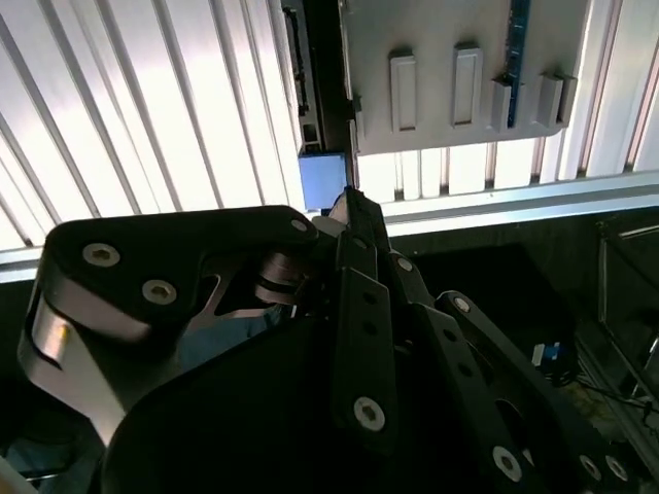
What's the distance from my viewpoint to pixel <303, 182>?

18.7 cm

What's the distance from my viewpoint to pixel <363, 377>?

7.1 cm

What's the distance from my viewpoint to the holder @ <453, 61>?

29.4 cm

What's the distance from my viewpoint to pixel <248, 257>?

10.0 cm

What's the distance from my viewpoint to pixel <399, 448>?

6.8 cm

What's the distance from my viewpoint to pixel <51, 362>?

8.1 cm

